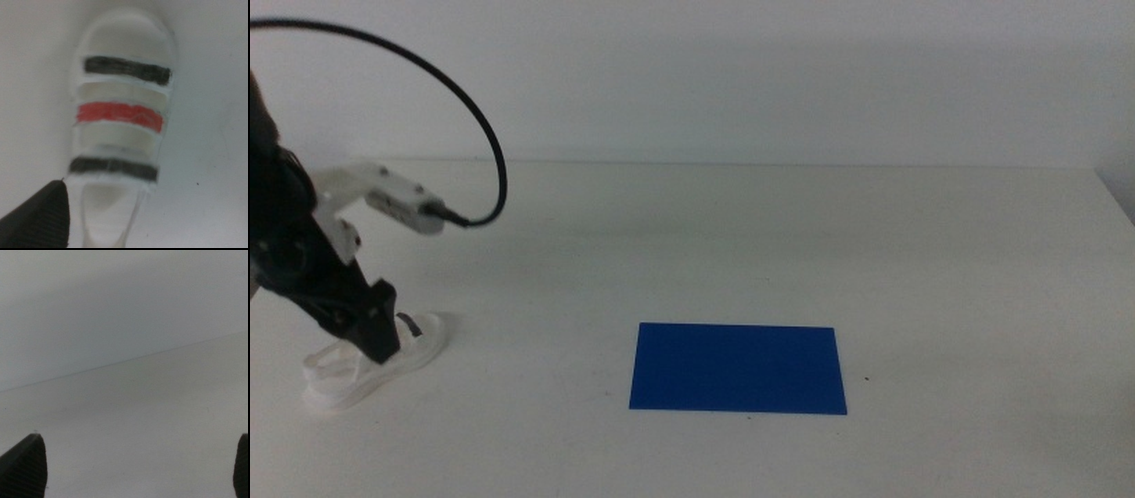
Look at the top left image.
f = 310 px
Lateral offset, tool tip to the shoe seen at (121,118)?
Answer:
Left by 0.019 meters
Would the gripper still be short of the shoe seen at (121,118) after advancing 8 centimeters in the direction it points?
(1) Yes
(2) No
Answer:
2
